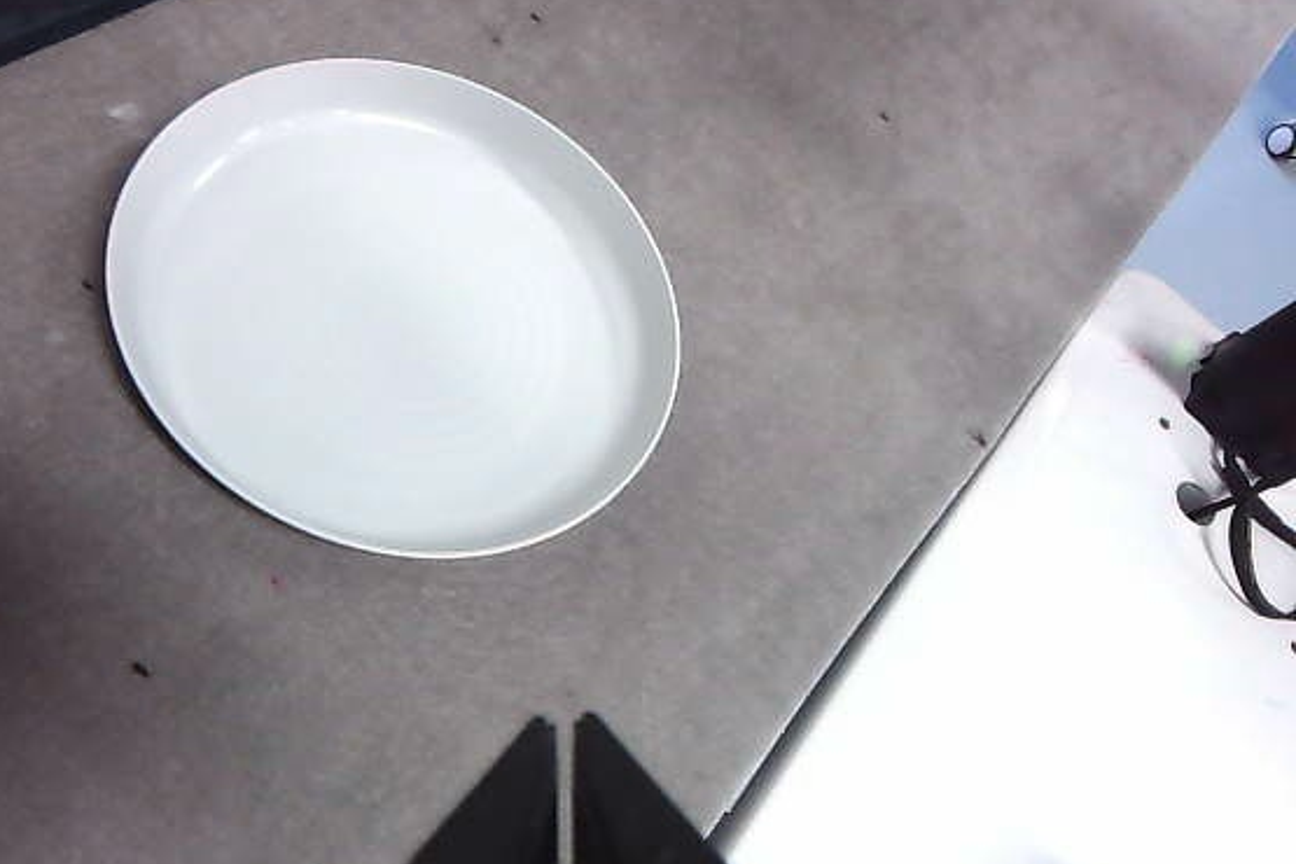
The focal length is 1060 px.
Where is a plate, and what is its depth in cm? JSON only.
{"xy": [391, 302], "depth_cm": 35.8}
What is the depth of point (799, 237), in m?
0.439
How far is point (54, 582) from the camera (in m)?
0.291
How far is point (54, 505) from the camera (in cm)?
29.9
